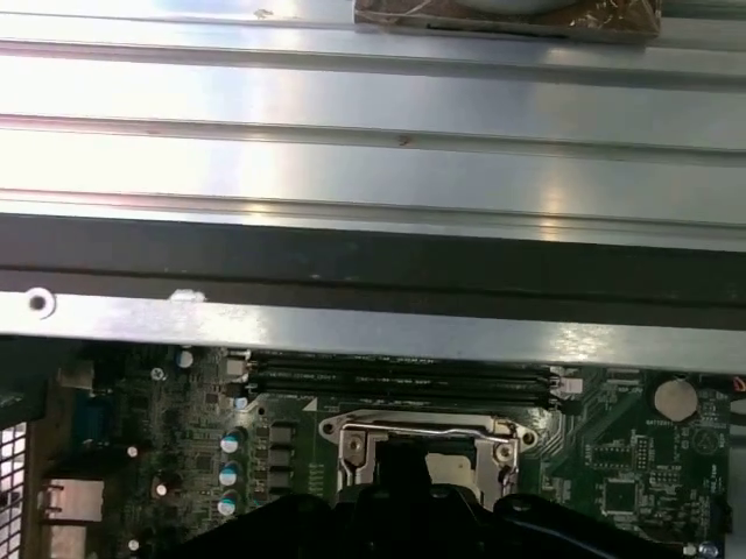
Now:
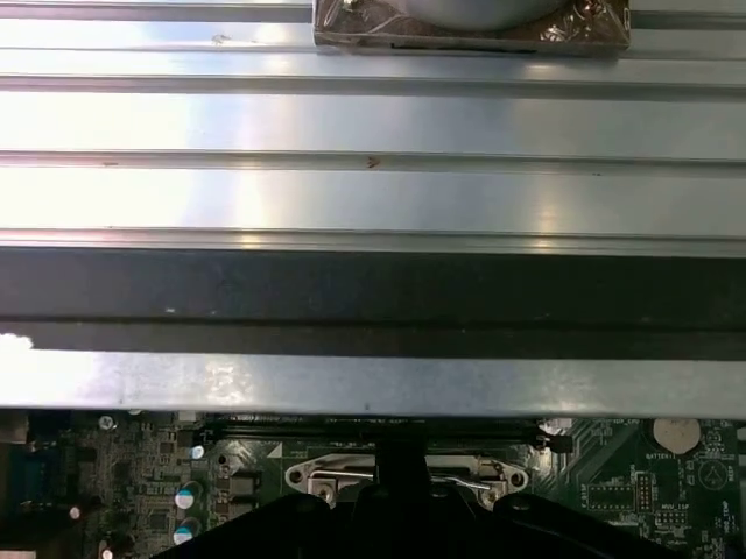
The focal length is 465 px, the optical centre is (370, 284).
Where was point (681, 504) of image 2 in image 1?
[674, 466]
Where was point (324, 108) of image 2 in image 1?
[361, 86]
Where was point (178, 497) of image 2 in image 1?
[224, 442]
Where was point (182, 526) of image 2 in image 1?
[226, 468]
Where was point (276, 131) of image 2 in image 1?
[314, 106]
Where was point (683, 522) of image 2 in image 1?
[675, 481]
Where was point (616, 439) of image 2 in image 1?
[619, 406]
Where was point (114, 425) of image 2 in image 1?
[164, 377]
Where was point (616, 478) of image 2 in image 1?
[617, 440]
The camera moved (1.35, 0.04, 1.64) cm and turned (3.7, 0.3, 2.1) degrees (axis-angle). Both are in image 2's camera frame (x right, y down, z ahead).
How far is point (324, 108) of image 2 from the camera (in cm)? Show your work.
In image 1: (361, 86)
Lens distortion: small
Without the rotation = (361, 86) rotated by (-3.7, -0.3, -2.1) degrees = (352, 121)
Shift in x = 352 - 324 = 28 px
Pixels from centre = 352 - 370 = -18 px
Depth = (focal length * move right - pixels from centre * move ahead) / shift = (465 * 1.35 - (-18) * 1.64) / 28 = (627.75 - (-29.52)) / 28 = 657.27 / 28 = 23.5 cm
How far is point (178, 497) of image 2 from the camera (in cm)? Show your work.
In image 1: (224, 442)
Lens distortion: small
Without the rotation = (224, 442) rotated by (-3.7, -0.3, -2.1) degrees = (224, 482)
Shift in x = 224 - 178 = 46 px
Pixels from centre = 224 - 370 = -146 px
Depth = (focal length * move right - pixels from centre * move ahead) / shift = (465 * 1.35 - (-146) * 1.64) / 46 = (627.75 - (-239.44)) / 46 = 867.19 / 46 = 18.9 cm
